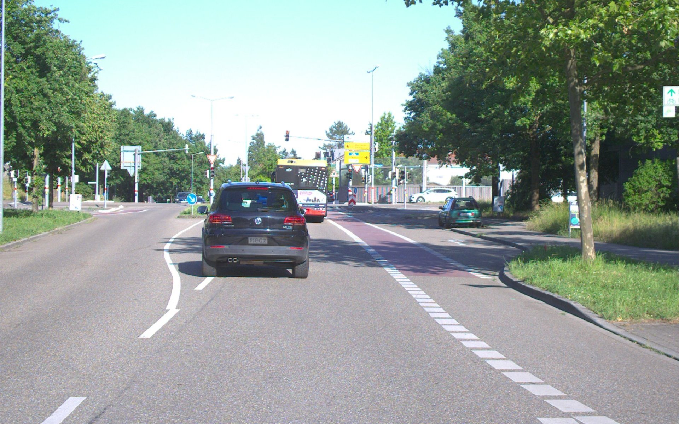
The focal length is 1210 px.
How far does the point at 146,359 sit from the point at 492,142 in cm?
4803

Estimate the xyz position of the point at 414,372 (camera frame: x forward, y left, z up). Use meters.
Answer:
(10.59, -0.68, -1.43)

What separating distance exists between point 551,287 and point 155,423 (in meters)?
11.7

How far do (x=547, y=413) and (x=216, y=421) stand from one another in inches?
95.2

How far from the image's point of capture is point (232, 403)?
884 centimetres

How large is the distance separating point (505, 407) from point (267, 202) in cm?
1141

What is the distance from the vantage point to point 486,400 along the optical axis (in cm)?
926

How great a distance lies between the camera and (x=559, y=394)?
9.60 m

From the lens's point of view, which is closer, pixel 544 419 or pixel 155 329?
pixel 544 419

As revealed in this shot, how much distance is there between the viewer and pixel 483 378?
10.4m

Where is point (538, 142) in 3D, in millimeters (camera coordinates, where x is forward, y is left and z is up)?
(58881, -9791, 3162)

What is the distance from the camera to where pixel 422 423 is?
823cm

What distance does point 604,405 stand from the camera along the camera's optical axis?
913 centimetres

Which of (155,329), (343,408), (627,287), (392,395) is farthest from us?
(627,287)

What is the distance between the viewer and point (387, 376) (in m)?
10.3

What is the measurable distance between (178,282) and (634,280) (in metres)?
7.25

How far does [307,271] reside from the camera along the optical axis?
20.6 metres

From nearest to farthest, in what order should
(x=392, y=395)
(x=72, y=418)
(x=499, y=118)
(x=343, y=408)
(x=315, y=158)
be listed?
1. (x=72, y=418)
2. (x=343, y=408)
3. (x=392, y=395)
4. (x=499, y=118)
5. (x=315, y=158)

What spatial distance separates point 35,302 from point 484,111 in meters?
49.5

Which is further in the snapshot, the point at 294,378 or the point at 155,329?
the point at 155,329

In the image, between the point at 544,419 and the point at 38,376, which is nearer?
the point at 544,419

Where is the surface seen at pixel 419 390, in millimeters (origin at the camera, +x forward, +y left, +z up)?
(9682, -655, -1455)

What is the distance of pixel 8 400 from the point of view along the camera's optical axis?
8.79 m
